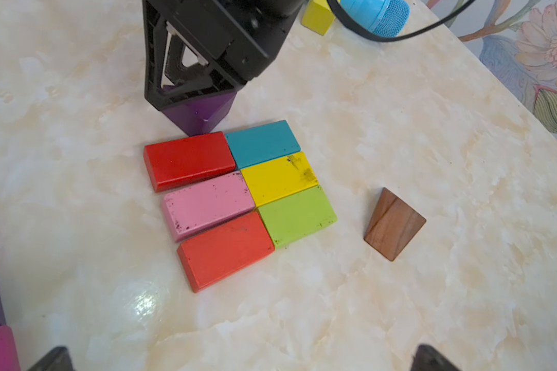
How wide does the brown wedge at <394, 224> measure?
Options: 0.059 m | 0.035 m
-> 0.035 m
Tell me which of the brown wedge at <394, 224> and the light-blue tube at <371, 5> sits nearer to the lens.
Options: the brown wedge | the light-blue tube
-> the brown wedge
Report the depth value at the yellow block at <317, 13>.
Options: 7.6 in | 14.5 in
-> 14.5 in
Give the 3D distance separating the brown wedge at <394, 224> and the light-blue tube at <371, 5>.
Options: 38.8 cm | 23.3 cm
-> 23.3 cm
